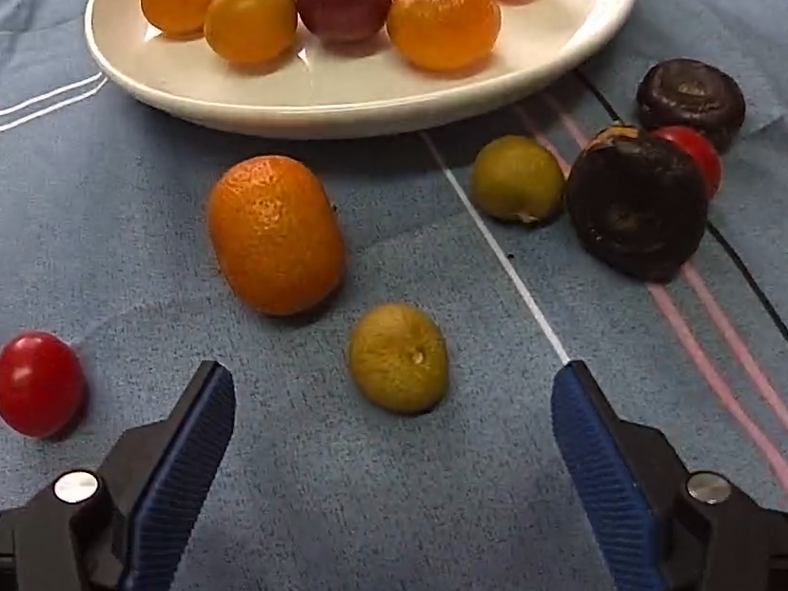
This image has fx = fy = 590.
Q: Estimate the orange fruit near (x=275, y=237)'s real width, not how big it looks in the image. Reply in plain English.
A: I'd say 0.033 meters.
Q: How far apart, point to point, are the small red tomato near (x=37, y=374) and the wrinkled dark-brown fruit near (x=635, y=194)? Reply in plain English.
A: They're about 0.172 meters apart.
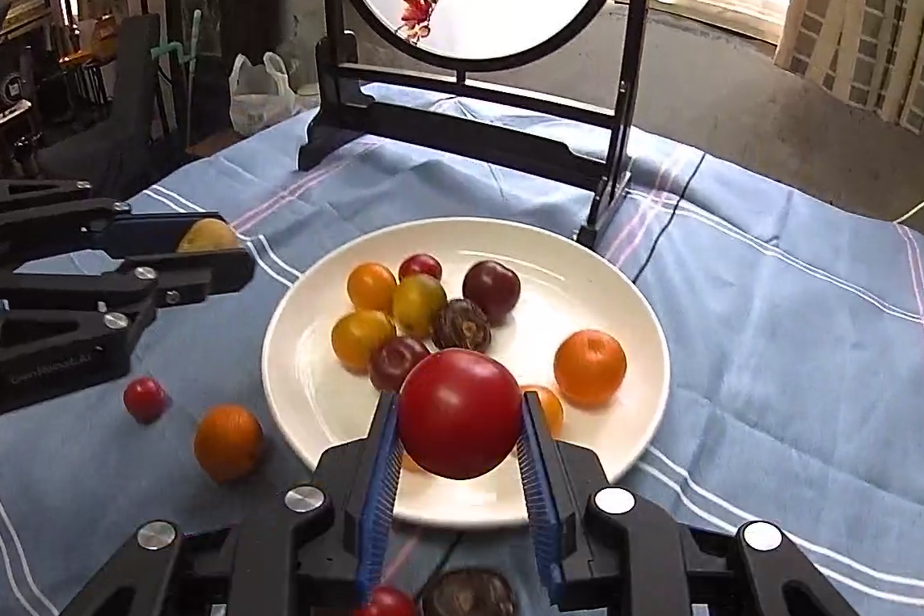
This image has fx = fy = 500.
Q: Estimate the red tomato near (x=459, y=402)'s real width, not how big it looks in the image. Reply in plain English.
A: I'd say 0.028 meters.
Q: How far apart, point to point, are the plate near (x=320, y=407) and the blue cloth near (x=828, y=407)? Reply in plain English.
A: They're about 0.362 meters apart.
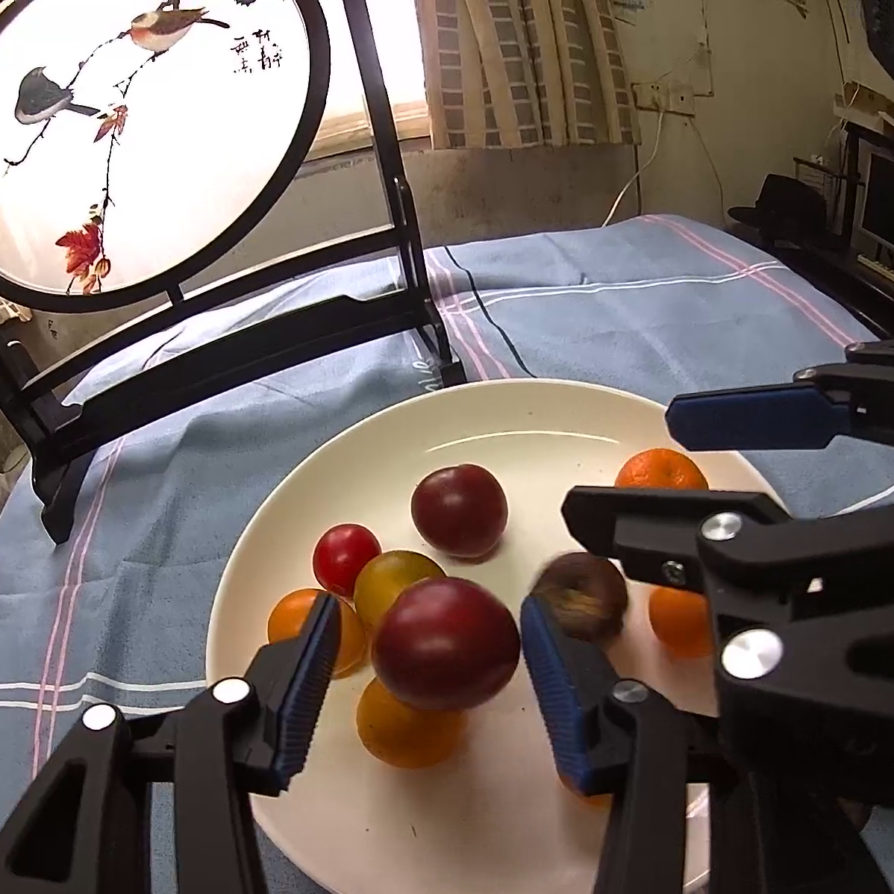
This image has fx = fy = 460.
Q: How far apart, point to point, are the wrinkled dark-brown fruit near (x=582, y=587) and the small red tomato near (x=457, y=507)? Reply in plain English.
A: They're about 0.067 meters apart.
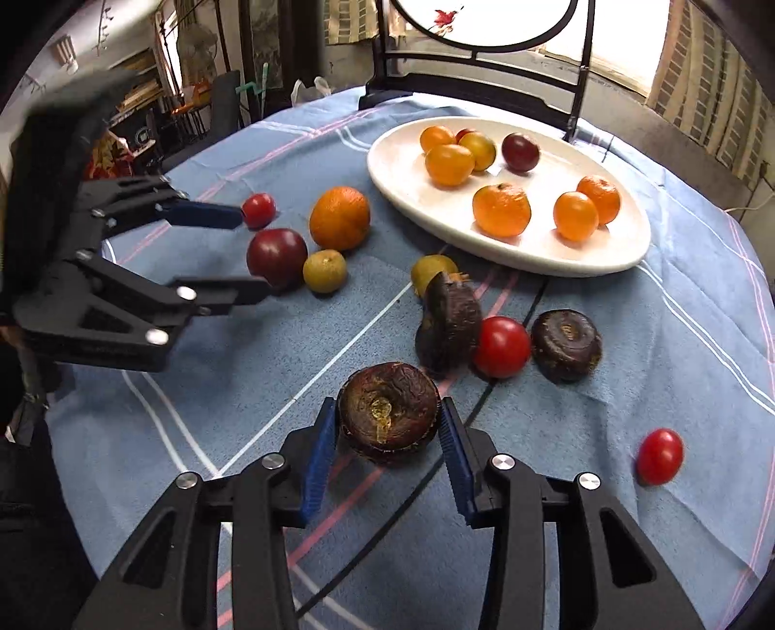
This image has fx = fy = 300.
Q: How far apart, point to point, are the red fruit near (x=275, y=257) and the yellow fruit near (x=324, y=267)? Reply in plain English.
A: They're about 0.029 meters apart.
